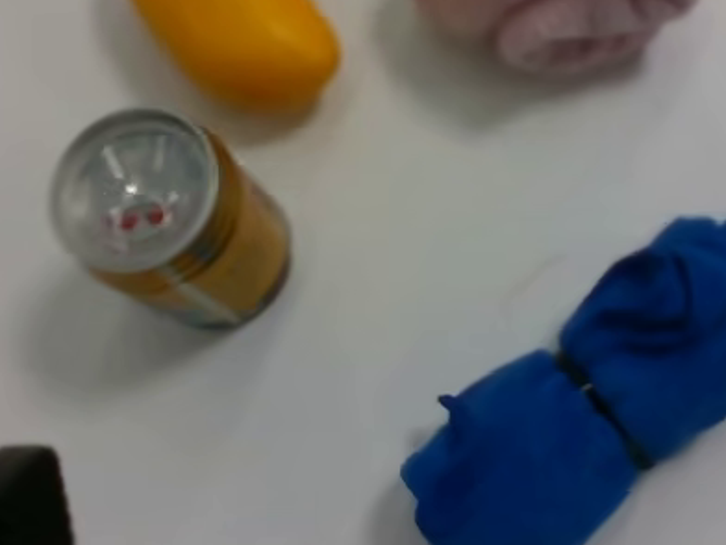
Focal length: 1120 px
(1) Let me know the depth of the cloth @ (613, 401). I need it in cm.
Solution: 39.5 cm
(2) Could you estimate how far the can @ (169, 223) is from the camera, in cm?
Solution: 40.7 cm
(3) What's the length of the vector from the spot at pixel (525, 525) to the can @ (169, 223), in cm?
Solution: 16.4 cm
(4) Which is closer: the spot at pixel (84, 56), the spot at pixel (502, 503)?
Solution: The spot at pixel (502, 503)
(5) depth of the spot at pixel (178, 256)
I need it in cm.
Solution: 40.3 cm
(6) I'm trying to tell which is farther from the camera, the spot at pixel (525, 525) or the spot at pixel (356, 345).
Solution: The spot at pixel (356, 345)
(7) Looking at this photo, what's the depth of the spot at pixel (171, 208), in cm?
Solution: 40.9 cm
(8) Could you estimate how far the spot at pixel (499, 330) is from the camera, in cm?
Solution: 46.7 cm
